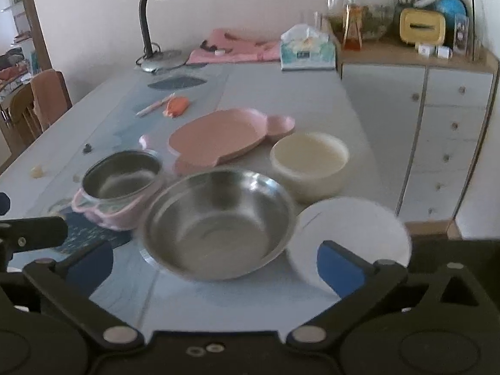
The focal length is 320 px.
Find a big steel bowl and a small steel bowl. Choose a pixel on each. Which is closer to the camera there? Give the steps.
Big steel bowl: at (219, 224), depth: about 44.0 cm
Small steel bowl: at (122, 183), depth: about 49.3 cm
Comparison: 44.0 < 49.3
Closer to the camera: big steel bowl
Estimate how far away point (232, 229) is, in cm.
42.9
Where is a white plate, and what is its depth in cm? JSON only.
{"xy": [352, 224], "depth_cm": 39.7}
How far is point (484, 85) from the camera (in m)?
0.778
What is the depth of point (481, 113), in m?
0.837
